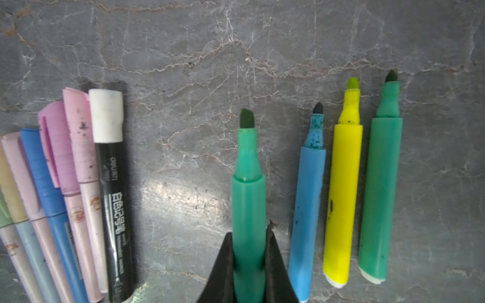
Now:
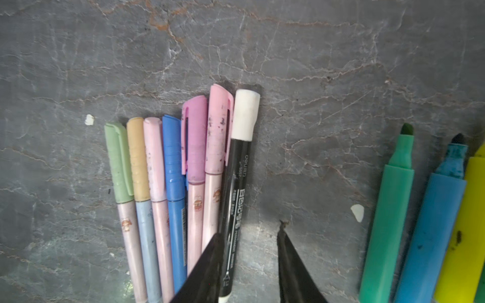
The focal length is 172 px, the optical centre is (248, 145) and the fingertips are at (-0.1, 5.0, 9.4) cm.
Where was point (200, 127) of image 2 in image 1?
[62, 135]
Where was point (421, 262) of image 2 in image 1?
[299, 236]
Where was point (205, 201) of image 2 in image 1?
[85, 210]
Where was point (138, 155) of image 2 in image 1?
[3, 175]
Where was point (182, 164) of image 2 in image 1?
[52, 177]
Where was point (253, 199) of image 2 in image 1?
[141, 201]
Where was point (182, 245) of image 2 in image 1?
[73, 259]
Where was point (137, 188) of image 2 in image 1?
[12, 209]
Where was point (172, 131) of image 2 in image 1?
[33, 144]
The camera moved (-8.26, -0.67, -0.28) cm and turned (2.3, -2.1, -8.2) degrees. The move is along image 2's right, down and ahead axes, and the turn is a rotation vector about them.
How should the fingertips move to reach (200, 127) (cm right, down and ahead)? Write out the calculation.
Match in image 1: (62, 135)
Lens distortion: small
Corrected for the turn = (62, 135) rotated by (-2.3, 2.1, 8.2) degrees = (79, 117)
Disparity in x = 79 - 200 = -121 px
Pixels from centre = 79 - 248 = -169 px
Depth = (focal length * move right - pixels from centre * move ahead) / disparity = (172 * (-8.26) - (-169) * (-0.28)) / (-121) = (-1420.72 - 47.32) / (-121) = -1468.04 / (-121) = 12.1 cm
Right of the camera = (x - centre x) * depth / focal length = (200 - 248) * 12.1 / 172 = -3.4 cm
Down from the camera = (y - centre y) * depth / focal length = (127 - 145) * 12.1 / 172 = -1.3 cm
From the fingertips = (right, down, depth) - fingertips = (-3.4, -1.3, 12.1) - (-0.1, 5.0, 9.4) = (-3.3, -6.3, 2.7) cm
Is that point where the fingertips would close? no
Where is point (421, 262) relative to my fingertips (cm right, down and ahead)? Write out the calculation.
Match in image 1: (299, 236)
Lens distortion: small
Corrected for the turn = (299, 236) rotated by (-2.3, 2.1, 8.2) degrees = (293, 253)
Disparity in x = 293 - 421 = -128 px
Pixels from centre = 293 - 248 = 45 px
Depth = (focal length * move right - pixels from centre * move ahead) / disparity = (172 * (-8.26) - 45 * (-0.28)) / (-128) = (-1420.72 - (-12.6)) / (-128) = -1408.12 / (-128) = 11.0 cm
Right of the camera ≈ 11.1 cm
Down from the camera ≈ 7.0 cm
From the fingertips = (right, down, depth) - fingertips = (11.1, 7.0, 11.0) - (-0.1, 5.0, 9.4) = (11.2, 2.0, 1.6) cm
Is that point where the fingertips would close? no
